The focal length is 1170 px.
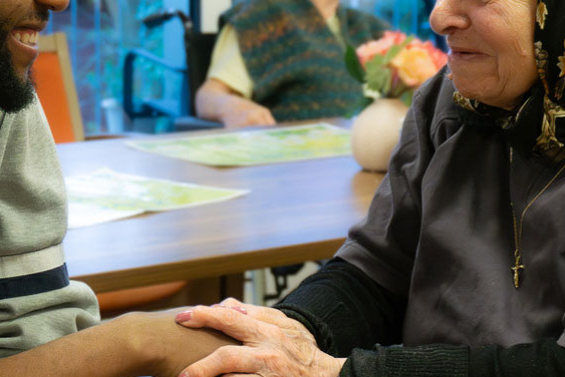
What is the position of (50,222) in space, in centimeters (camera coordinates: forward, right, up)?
(142, -28, -4)

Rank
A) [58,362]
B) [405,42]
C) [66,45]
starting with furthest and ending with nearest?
[66,45] → [405,42] → [58,362]

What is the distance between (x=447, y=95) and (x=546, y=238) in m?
0.28

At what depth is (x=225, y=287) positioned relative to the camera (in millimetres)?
2388

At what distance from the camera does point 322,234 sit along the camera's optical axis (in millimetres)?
1989

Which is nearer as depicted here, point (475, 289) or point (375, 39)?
point (475, 289)

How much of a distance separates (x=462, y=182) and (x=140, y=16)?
280cm

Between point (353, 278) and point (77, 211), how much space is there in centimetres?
67

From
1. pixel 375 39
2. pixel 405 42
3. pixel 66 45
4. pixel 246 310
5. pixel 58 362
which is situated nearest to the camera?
pixel 58 362

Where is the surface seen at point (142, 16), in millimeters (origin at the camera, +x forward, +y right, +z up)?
(4173, -499, 616)

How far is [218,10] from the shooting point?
4.24 meters

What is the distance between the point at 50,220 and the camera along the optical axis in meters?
1.42

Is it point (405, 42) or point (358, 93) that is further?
point (358, 93)

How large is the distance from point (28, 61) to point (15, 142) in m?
0.13

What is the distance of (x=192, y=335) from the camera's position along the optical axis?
1.43 meters

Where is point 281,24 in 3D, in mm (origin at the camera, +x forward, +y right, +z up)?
(3659, -3, 512)

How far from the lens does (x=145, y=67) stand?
4166mm

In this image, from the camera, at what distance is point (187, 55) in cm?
374

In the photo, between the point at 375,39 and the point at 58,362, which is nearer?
the point at 58,362

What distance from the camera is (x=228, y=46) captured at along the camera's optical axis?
12.1 ft

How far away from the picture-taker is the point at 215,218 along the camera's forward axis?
2.07 metres

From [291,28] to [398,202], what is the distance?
6.94 ft

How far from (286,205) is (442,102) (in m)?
0.62
